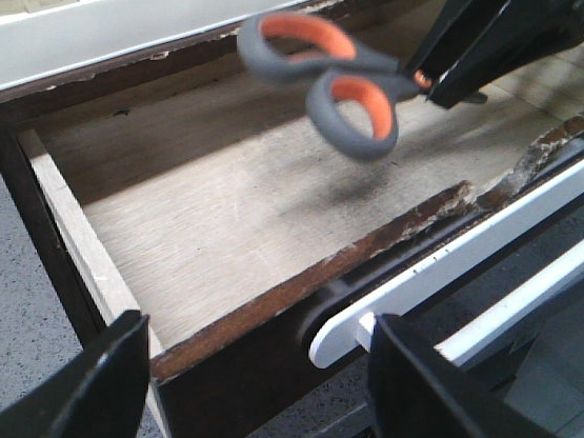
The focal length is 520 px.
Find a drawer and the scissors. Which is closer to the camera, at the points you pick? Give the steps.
Drawer: at (202, 211), depth ≈ 29.5 cm
Scissors: at (351, 72), depth ≈ 23.4 cm
Comparison: 23.4 < 29.5
Closer: scissors
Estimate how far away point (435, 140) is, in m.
0.345
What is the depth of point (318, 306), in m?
0.178
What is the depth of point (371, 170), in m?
0.324
